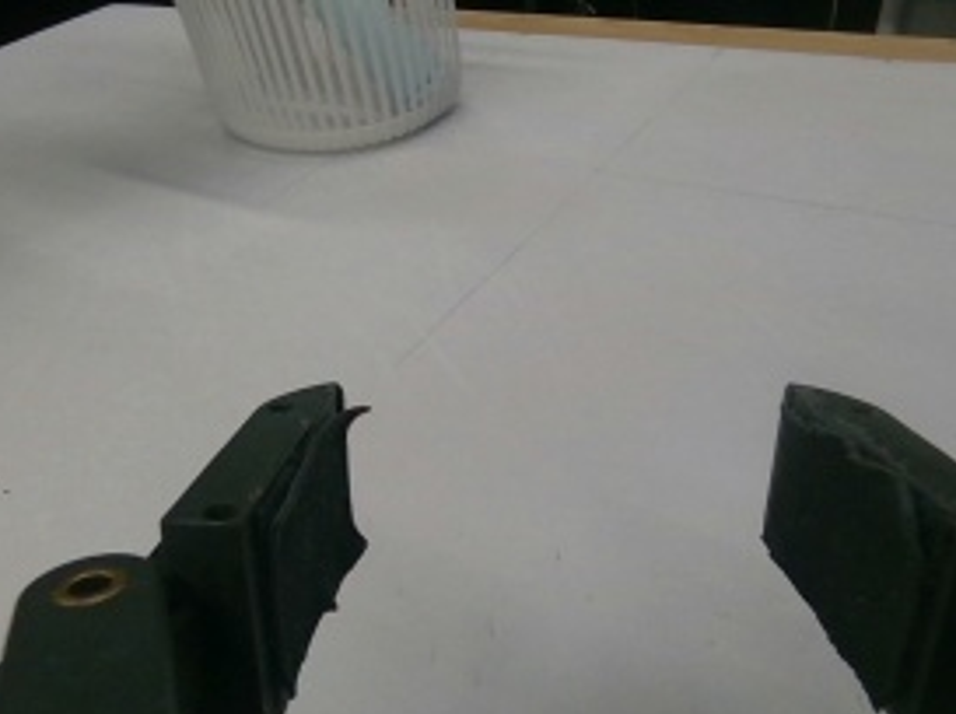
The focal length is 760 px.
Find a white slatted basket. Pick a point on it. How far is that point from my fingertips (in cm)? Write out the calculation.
Where the fingertips would meet: at (560, 464), depth ≈ 11.2 cm
White slatted basket: at (327, 71), depth ≈ 31.2 cm
Forward = object depth - fingertip depth = 31.2 - 11.2 = 20.0 cm
Right of the fingertips ≈ -8.0 cm
Down from the fingertips ≈ -15.0 cm
Straight-line distance = sqrt(forward^2 + right^2 + down^2) = sqrt(20.0^2 + (-8.0)^2 + (-15.0)^2) = 26.2 cm
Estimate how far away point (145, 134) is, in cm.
39.2
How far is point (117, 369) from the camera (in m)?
0.242
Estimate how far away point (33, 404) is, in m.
0.234
